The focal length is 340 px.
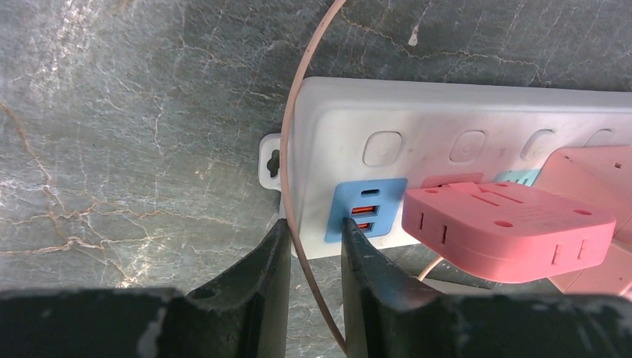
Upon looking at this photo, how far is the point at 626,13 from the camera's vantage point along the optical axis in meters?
0.166

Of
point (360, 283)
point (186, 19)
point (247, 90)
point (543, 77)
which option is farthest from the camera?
point (543, 77)

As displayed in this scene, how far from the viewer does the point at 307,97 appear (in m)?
0.126

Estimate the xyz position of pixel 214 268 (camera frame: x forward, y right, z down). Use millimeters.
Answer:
(184, -55, 49)

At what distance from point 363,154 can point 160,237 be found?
0.104 m

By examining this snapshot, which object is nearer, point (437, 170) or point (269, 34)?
point (269, 34)

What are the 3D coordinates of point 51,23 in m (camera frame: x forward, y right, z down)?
(0.103, -0.080, -0.047)

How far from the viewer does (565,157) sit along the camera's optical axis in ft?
0.522

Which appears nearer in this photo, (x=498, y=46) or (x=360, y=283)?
(x=360, y=283)

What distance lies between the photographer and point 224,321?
0.146 feet

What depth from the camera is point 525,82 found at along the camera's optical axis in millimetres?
172

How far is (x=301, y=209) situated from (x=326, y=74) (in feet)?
0.184

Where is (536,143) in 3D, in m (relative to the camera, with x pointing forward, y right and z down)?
(0.155, 0.103, -0.017)

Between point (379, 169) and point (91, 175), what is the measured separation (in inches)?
4.51

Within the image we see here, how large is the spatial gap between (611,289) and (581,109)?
0.080 m

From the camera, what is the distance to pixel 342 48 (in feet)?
0.439

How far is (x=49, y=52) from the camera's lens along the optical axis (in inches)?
4.19

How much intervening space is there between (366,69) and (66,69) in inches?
4.24

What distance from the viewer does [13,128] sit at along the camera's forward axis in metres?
0.116

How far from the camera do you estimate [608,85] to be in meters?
0.193

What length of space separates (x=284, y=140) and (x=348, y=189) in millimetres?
33

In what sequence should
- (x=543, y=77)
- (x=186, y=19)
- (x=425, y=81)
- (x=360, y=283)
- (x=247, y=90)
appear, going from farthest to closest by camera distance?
(x=543, y=77), (x=425, y=81), (x=247, y=90), (x=186, y=19), (x=360, y=283)
